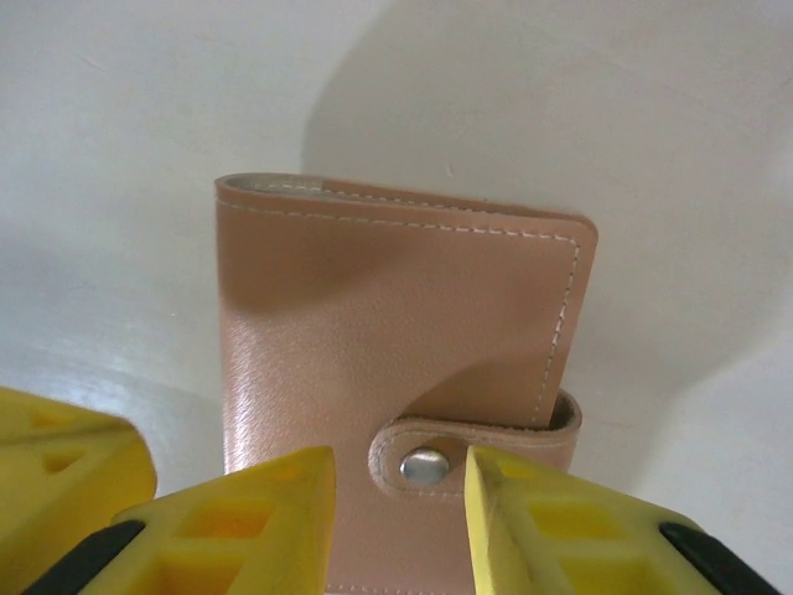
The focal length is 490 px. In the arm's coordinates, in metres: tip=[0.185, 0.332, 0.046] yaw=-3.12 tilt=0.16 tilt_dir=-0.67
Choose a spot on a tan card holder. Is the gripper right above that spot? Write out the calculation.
Tan card holder: pixel (398, 322)
Spot straight below the gripper: (404, 451)
Error right in the image ≈ -0.002 m
Error up in the image ≈ 0.026 m
Image right, in the arm's axes = (cos(yaw), sin(yaw)) = (cos(-3.12), sin(-3.12)) = (-1.000, -0.022)
Image up, in the arm's axes = (-sin(yaw), cos(yaw)) = (0.022, -1.000)
Move = error right · image right + error up · image up = -0.002 · (-1.000, -0.022) + 0.026 · (0.022, -1.000) = (0.003, -0.026) m
New position = tip + move = (0.185, 0.332) + (0.003, -0.026) = (0.188, 0.306) m
Length of the move = √(0.003² + (-0.026)²) = 0.026 m
Lined up (within 0.02 m)? 0.026 ≥ 0.02, so no
